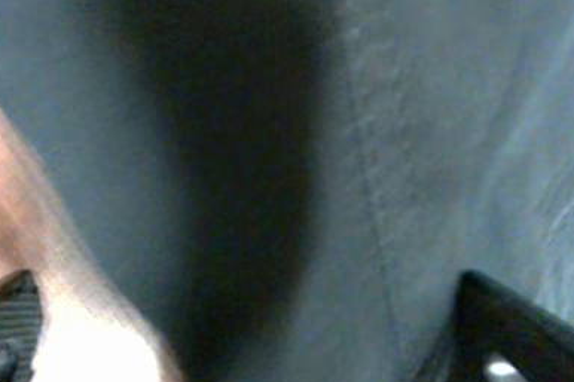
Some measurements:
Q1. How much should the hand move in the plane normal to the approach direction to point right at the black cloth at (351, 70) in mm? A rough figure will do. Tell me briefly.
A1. Roughly 28mm to the right and 27mm up.

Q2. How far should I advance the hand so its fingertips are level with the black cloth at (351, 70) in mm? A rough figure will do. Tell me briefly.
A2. Looks like 56mm.

